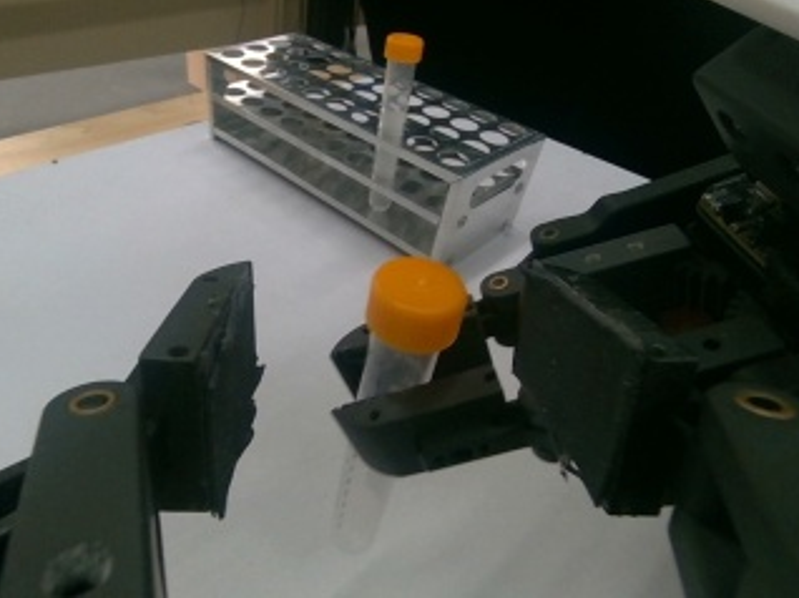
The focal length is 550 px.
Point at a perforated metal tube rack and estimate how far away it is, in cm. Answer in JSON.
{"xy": [292, 89], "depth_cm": 38.3}
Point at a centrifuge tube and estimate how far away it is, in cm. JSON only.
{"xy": [418, 297], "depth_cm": 11.5}
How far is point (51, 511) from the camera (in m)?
0.054
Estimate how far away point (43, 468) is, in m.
0.060
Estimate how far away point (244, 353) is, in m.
0.097
